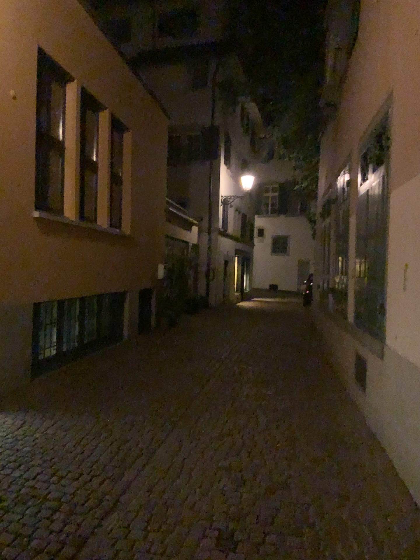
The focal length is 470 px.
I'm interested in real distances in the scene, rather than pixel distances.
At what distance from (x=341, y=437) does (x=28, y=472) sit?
2597 millimetres

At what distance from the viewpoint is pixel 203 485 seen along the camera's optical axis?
10.7ft

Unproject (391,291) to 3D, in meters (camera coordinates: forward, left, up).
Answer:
(3.91, -1.53, -0.14)

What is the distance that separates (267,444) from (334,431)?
0.71 meters

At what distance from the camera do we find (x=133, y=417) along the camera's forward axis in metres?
4.65

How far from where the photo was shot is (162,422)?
4.57m

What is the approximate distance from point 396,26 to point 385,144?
0.93 metres

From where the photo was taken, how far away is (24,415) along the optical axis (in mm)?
4430

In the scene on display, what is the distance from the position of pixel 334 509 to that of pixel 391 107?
3.13 m

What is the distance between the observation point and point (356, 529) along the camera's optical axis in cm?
275

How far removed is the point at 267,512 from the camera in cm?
293

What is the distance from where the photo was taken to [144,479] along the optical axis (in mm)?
3367

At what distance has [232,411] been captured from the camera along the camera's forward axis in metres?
4.91

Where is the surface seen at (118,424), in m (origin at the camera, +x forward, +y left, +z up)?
(4.45, 0.87, -1.44)

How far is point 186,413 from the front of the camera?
4.84 m

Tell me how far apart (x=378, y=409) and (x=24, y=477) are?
291 cm

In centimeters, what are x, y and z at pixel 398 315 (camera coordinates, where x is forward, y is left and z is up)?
(370, -150, -33)
